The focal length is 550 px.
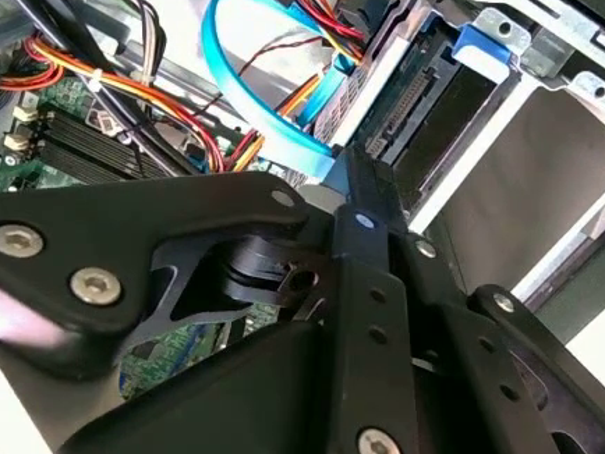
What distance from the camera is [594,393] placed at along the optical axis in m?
0.10

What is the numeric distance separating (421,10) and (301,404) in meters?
0.14

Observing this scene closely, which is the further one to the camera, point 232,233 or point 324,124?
point 324,124

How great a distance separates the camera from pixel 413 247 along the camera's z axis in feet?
0.40

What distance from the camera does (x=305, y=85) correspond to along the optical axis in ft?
0.83

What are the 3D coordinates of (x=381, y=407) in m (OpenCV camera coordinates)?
(0.010, 0.023, 0.070)

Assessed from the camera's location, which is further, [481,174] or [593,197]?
[481,174]

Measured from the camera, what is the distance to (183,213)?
9.4 cm

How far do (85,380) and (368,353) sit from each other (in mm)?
38

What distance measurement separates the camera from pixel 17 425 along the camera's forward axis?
68 millimetres

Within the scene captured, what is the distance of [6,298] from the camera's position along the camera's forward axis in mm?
67

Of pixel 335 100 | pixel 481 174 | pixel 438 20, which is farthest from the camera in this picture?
pixel 481 174

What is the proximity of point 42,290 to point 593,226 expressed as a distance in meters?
0.16

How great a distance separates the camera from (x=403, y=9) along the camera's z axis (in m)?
0.18

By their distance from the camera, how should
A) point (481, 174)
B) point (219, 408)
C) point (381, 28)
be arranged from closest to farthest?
point (219, 408) → point (381, 28) → point (481, 174)

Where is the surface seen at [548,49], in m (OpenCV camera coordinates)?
(0.072, -0.052, 0.157)

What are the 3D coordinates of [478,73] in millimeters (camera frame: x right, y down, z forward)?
(53, -47, 164)

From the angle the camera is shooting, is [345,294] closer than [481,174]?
Yes

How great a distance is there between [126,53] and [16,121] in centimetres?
7.9

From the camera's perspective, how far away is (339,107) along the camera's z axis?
20.5 cm

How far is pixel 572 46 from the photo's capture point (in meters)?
0.15

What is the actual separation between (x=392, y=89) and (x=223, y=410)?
0.13 meters
